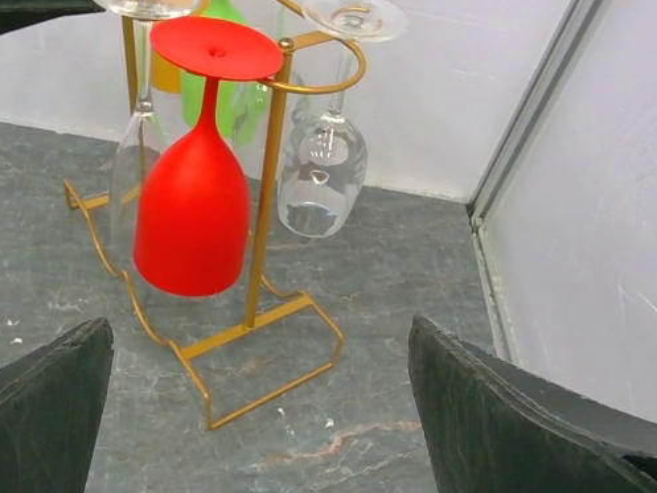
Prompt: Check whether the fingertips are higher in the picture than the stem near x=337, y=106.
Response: No.

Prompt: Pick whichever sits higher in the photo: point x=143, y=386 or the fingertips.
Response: The fingertips.

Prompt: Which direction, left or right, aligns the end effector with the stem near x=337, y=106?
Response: Right.

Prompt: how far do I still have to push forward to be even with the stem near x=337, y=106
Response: 264 mm.

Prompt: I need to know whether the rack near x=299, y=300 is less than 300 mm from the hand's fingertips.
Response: No.

